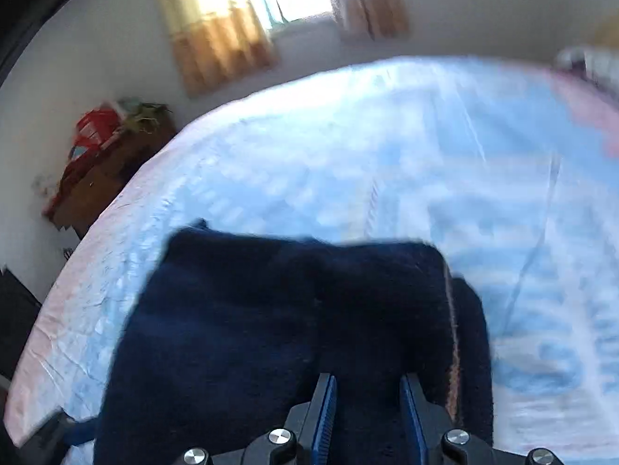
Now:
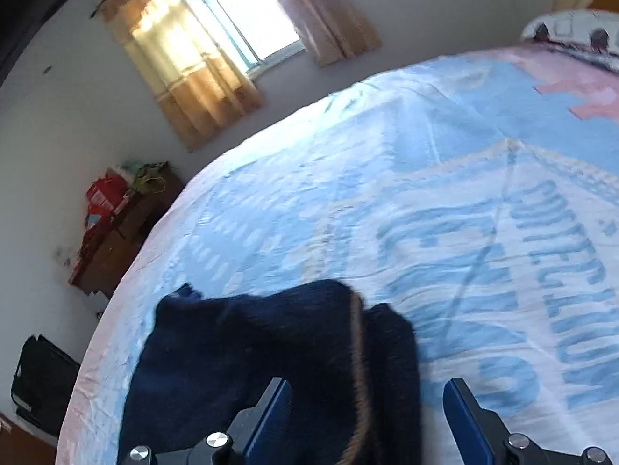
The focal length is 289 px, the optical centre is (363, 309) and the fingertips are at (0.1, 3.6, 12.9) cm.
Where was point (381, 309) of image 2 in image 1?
[461, 282]
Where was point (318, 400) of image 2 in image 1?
[403, 359]
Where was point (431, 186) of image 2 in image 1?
[480, 178]
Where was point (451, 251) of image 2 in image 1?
[505, 243]
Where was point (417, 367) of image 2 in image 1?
[488, 342]
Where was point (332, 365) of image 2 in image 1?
[435, 330]
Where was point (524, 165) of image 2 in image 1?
[565, 181]
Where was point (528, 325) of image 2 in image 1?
[573, 320]
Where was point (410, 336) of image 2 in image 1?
[481, 311]
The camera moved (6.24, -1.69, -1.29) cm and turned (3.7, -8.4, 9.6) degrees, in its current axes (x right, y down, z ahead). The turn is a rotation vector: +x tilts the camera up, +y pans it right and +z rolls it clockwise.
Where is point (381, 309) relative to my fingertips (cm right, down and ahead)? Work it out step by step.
In image 1: (461, 282)
Lens distortion: small
Corrected for the turn = (461, 282) rotated by (-3.7, 8.4, -9.6) degrees = (505, 279)
Shift in x = 505 − 381 = 124 px
Pixels from centre = 505 − 363 = 142 px
Depth = (focal length × move right − pixels from centre × move ahead) / shift = (289 × 6.24 − 142 × (-1.29)) / 124 = (1803.36 − (-183.18)) / 124 = 1986.54 / 124 = 16.0 cm
Right of the camera = (x − centre x) × depth / focal length = (381 − 363) × 16.0 / 289 = 1.0 cm
Down from the camera = (y − centre y) × depth / focal length = (309 − 309) × 16.0 / 289 = 0.0 cm
From the fingertips = (right, down, depth) − fingertips = (1.0, 0.0, 16.0) − (0.1, 3.6, 12.9) = (0.9, -3.6, 3.1) cm
Is that point where the fingertips would close? no
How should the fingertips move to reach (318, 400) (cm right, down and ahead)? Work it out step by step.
In image 1: (403, 359)
Lens distortion: small
Corrected for the turn = (403, 359) rotated by (-3.7, 8.4, -9.6) degrees = (458, 369)
Shift in x = 458 − 318 = 140 px
Pixels from centre = 458 − 363 = 95 px
Depth = (focal length × move right − pixels from centre × move ahead) / shift = (289 × 6.24 − 95 × (-1.29)) / 140 = (1803.36 − (-122.55)) / 140 = 1925.91 / 140 = 13.8 cm
Right of the camera ≈ -2.3 cm
Down from the camera ≈ 4.5 cm
From the fingertips = (right, down, depth) − fingertips = (-2.3, 4.5, 13.8) − (0.1, 3.6, 12.9) = (-2.4, 0.9, 0.9) cm
Is that point where the fingertips would close? maybe
